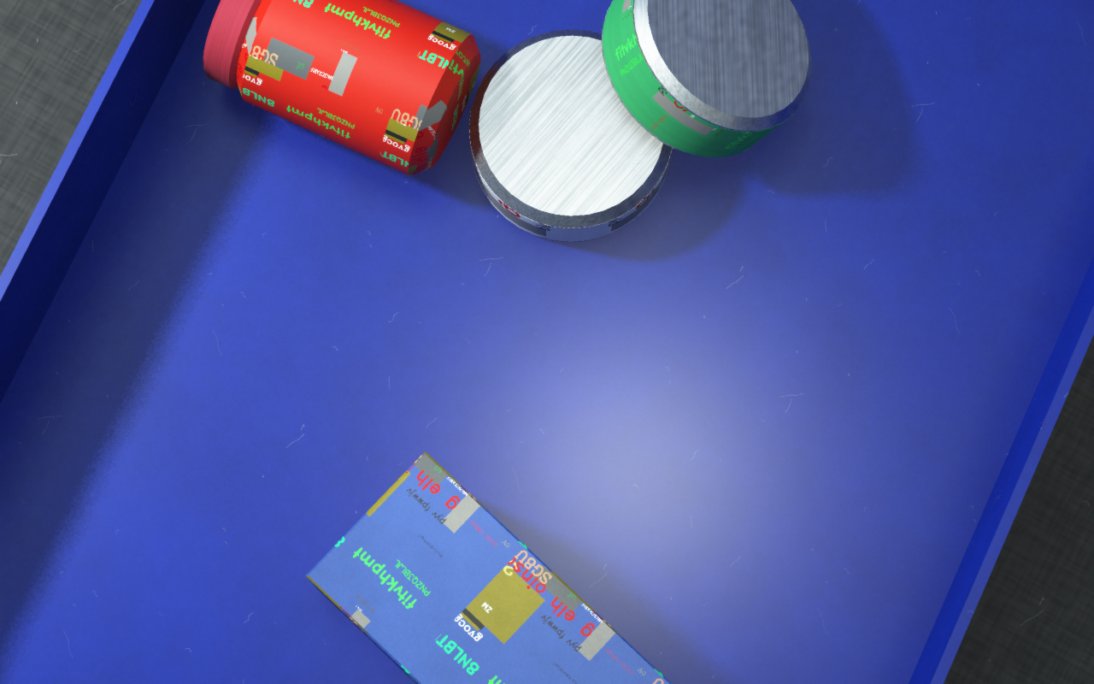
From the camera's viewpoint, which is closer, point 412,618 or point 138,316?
point 412,618

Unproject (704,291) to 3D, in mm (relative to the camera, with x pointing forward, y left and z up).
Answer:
(1096, -67, 21)

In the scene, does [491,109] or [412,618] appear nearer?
[412,618]

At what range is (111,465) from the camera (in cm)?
108.1

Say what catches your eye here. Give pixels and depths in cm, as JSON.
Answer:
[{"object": "jar", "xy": [349, 72], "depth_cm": 104.9}]

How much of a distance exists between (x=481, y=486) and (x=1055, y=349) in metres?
0.246

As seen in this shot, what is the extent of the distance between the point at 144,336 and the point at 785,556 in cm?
28.4

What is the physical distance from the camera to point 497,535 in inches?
39.48

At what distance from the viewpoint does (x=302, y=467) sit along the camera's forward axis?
42.58 inches

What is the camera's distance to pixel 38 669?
1065 mm

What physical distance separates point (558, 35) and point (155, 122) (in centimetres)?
17.8

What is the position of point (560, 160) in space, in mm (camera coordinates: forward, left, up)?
(1070, -5, 75)

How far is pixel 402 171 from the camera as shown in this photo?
3.522 ft

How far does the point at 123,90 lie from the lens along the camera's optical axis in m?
1.058

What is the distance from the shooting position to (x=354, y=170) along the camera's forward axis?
110.5 centimetres

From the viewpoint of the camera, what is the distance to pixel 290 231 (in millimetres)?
1100

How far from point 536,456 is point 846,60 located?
0.217 meters
